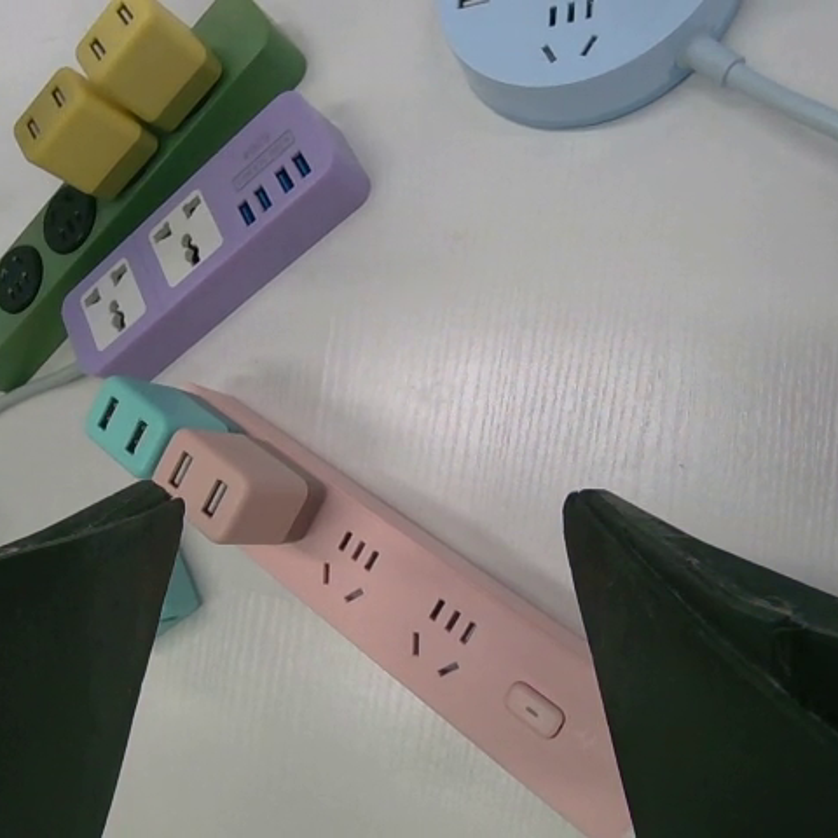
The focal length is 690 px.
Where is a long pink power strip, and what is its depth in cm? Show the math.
Location: (480, 655)
Opposite edges: (370, 655), (455, 553)
Size in pixels = √((455 − 370)² + (655 − 553)²) = 133 px
Physical size ≈ 4.5 cm
Depth = focal length × physical size / size in pixels = 690 × 4.5 / 133 = 23.3 cm
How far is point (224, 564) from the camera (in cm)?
30.2
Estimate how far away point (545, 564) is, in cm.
24.1
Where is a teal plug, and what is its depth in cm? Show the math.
Location: (135, 418)
Opposite edges: (126, 468), (181, 392)
Size in pixels = √((181 − 126)² + (468 − 392)²) = 94 px
Physical size ≈ 3.5 cm
Depth = focal length × physical size / size in pixels = 690 × 3.5 / 94 = 25.7 cm
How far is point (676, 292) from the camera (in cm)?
23.4
